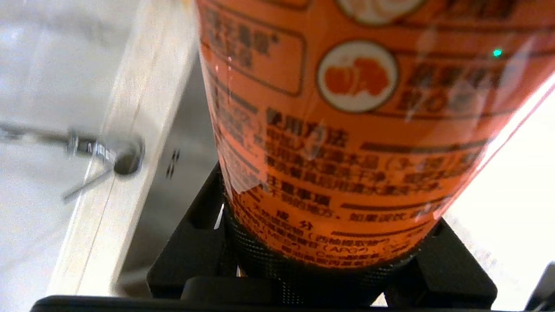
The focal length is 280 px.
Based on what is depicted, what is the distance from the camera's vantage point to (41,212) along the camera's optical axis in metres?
0.466

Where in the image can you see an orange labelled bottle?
(346,130)

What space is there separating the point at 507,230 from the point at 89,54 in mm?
578

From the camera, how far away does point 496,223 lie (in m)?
0.250

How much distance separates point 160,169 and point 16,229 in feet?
0.780

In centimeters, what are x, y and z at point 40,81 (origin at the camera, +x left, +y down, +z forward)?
(34.0, -11.0, 39.7)

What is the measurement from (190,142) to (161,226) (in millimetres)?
179

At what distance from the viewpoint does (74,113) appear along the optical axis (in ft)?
1.458

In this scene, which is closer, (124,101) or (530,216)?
(530,216)

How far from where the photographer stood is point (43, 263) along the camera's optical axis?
50.1 centimetres

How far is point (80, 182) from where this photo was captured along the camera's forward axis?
1.626ft

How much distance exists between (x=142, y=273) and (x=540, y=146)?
63.3cm

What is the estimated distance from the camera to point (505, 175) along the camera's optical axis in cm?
25.3

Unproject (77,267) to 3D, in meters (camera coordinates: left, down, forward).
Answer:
(0.398, 0.216, 0.550)

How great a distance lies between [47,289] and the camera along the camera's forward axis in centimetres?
52.5

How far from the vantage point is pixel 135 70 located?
0.486 metres

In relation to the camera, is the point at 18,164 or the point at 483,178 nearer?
the point at 483,178

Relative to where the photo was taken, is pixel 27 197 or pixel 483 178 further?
pixel 27 197
